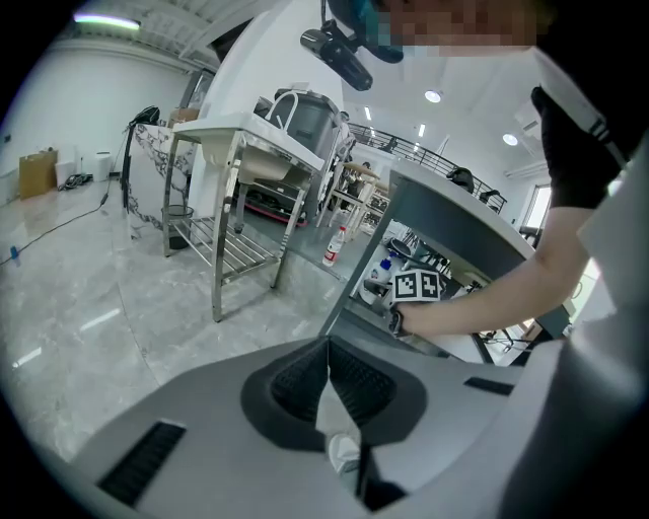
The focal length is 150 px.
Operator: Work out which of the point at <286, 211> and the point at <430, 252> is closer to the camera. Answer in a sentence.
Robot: The point at <286, 211> is closer to the camera.
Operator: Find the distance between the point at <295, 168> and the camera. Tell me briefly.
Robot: 0.694 meters, roughly.
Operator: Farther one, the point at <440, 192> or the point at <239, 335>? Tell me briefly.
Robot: Probably the point at <239, 335>.
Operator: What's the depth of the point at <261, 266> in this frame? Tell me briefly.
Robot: Around 0.723 meters.
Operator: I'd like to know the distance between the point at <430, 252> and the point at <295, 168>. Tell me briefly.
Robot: About 1.424 meters.
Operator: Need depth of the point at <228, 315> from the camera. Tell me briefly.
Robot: 0.661 meters from the camera.
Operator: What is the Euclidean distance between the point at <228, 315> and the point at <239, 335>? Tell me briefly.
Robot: Around 0.125 meters, point to point.
